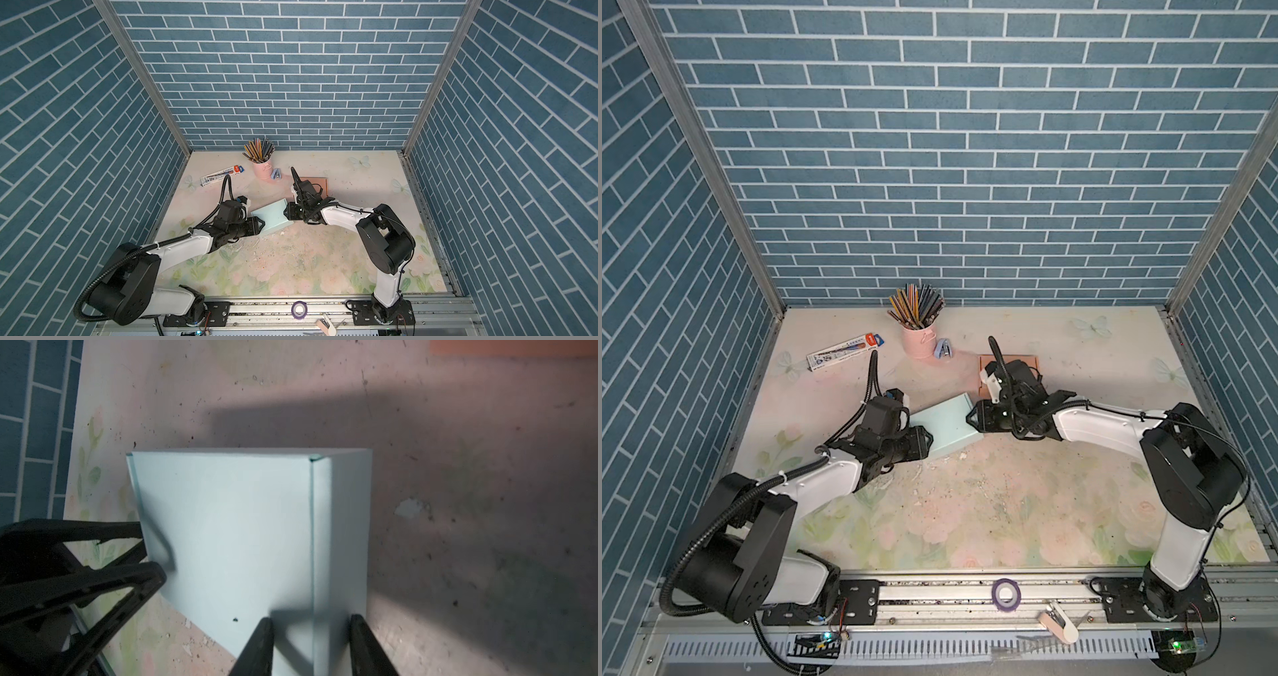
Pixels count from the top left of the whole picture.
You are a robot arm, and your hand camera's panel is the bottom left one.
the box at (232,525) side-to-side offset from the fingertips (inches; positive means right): -1.3
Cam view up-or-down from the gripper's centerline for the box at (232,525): up
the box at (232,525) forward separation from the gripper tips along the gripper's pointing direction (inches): 1.0
